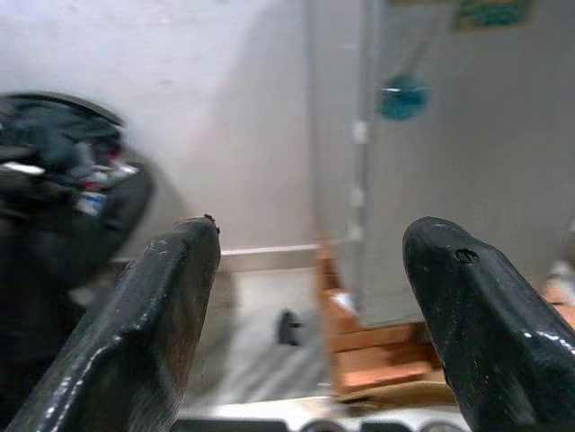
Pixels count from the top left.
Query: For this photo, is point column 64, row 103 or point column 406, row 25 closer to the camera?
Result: It's point column 406, row 25.
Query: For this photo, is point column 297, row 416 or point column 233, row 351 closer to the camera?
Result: It's point column 297, row 416.
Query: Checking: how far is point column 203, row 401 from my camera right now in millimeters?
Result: About 912 mm from the camera.
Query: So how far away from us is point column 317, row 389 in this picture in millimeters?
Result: Close to 922 mm.
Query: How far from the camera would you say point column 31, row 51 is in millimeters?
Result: Looks like 933 mm.
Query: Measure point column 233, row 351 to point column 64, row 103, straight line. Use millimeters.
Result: Estimated: 796 mm.
